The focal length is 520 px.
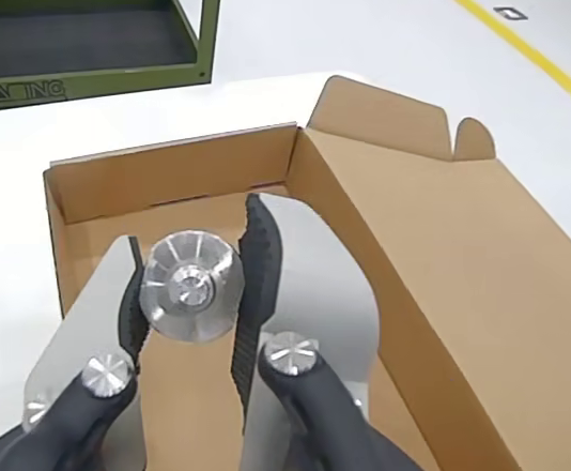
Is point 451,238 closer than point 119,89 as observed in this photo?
Yes

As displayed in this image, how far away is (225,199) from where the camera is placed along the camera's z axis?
1.504ft

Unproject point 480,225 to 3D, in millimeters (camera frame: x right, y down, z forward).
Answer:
(168, -9, 470)

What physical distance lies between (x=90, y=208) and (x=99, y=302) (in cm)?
33.7

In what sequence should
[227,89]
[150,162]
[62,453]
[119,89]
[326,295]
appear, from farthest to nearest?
[119,89]
[227,89]
[150,162]
[326,295]
[62,453]

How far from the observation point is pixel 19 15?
3.117 feet

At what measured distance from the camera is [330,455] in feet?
0.247

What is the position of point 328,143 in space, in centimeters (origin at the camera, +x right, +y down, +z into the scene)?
(3.4, -7.6, 43.8)

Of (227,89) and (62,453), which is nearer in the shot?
(62,453)

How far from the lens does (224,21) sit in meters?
1.863

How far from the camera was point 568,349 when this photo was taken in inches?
15.45

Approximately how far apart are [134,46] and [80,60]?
0.108 meters

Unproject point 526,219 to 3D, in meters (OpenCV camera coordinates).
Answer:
(0.227, -0.015, 0.515)

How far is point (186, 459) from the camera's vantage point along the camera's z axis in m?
0.314

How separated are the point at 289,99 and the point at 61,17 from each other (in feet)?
2.155

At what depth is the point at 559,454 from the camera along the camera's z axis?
299mm

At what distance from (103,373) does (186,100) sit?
0.503m

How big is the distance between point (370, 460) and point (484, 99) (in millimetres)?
1887

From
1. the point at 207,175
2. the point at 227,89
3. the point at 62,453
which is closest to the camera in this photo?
the point at 62,453

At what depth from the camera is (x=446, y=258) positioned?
393 millimetres

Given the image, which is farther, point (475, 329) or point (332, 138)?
point (332, 138)

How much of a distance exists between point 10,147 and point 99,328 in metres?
0.450

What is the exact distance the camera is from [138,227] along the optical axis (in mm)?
424
